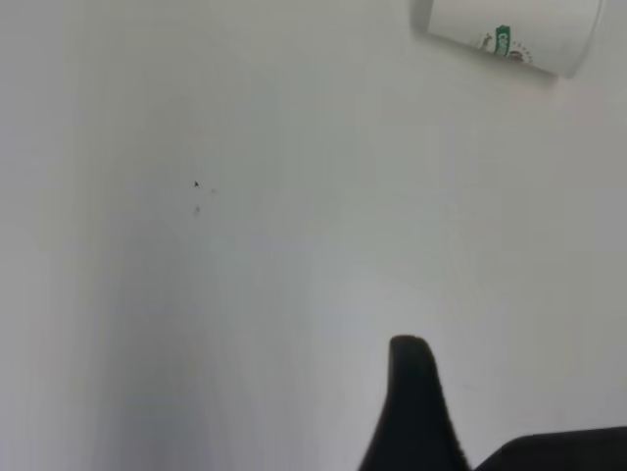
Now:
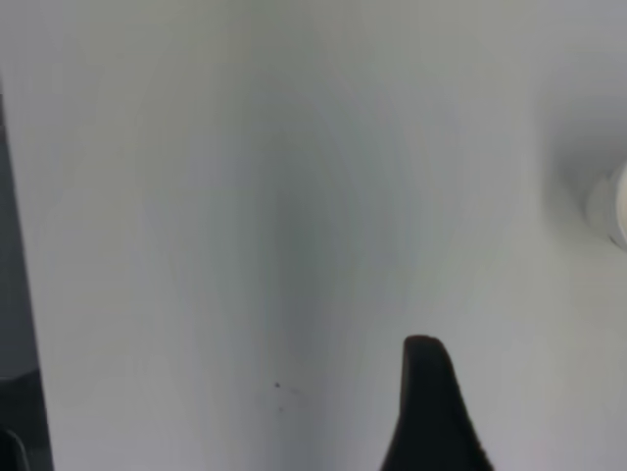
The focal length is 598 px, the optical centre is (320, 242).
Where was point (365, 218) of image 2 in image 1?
[302, 32]
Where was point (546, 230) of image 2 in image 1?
[470, 55]
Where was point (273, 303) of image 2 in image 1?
[201, 109]
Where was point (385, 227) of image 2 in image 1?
[321, 42]
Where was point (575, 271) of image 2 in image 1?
[496, 93]
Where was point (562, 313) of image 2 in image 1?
[485, 130]
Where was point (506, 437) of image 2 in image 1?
[433, 248]
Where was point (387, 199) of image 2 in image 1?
[324, 17]
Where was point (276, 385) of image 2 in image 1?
[198, 193]
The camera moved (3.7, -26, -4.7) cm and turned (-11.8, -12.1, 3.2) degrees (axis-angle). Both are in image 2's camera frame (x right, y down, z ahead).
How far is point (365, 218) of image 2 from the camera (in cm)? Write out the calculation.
In image 1: (302, 32)
Lens distortion: small
Without the rotation = (302, 32) rotated by (11.8, 12.1, -3.2) degrees = (418, -127)
Shift in y = -127 - 218 = -345 px
Pixels from centre = -127 - 242 = -369 px
Depth = (focal length · move down - pixels from centre · move ahead) / shift = (598 · (-26) - (-369) · (-4.7)) / (-345) = (-15548 - 1734.3) / (-345) = -17282.3 / (-345) = 50.1 cm
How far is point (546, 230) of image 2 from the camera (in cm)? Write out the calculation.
In image 1: (470, 55)
Lens distortion: small
Without the rotation = (470, 55) rotated by (11.8, 12.1, -3.2) degrees = (621, -129)
Shift in y = -129 - 230 = -359 px
Pixels from centre = -129 - 242 = -371 px
Depth = (focal length · move down - pixels from centre · move ahead) / shift = (598 · (-26) - (-371) · (-4.7)) / (-359) = (-15548 - 1743.7) / (-359) = -17291.7 / (-359) = 48.2 cm
